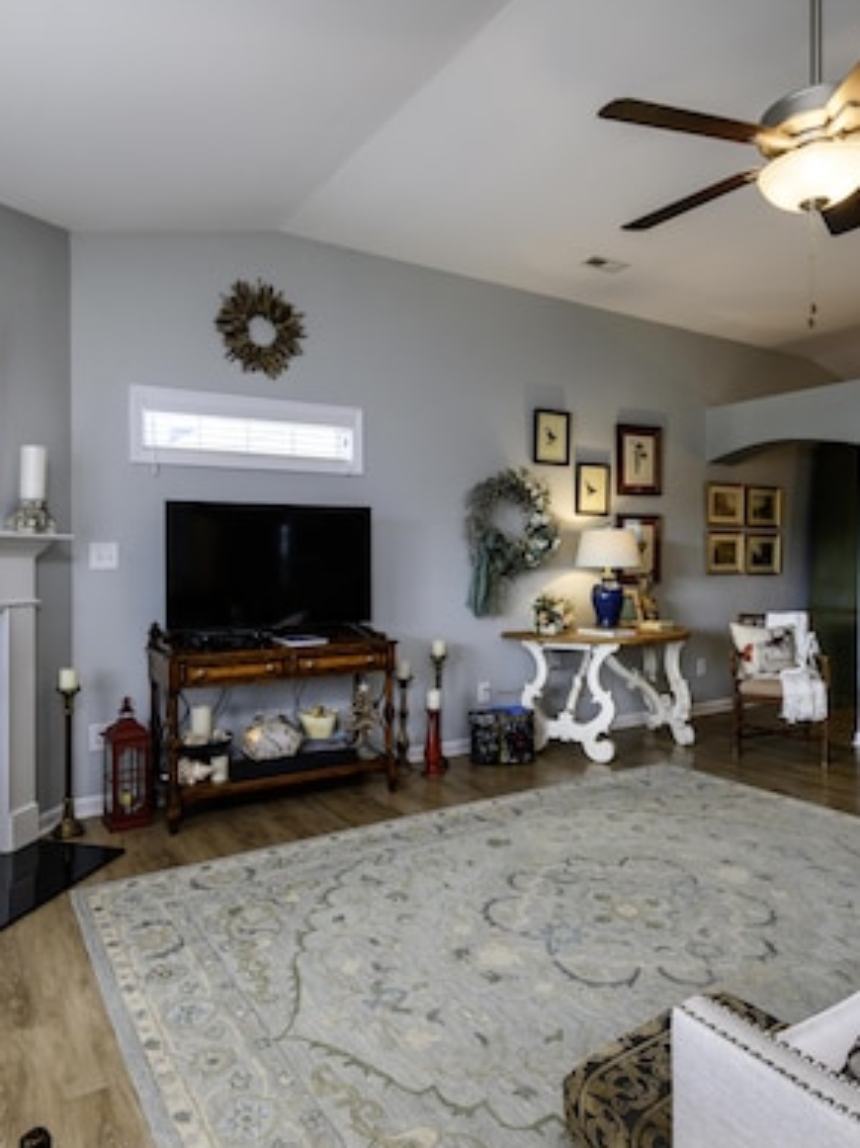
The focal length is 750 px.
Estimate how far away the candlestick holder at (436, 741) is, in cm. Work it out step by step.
Edges: (435, 697), (434, 776)
Physical size ≈ 42.9 cm
Size in the image = √((435 − 434)² + (776 − 697)²) = 79 px
Depth = focal length × physical size ÷ size in the image = 750 × 42.9 ÷ 79 = 407.3 cm
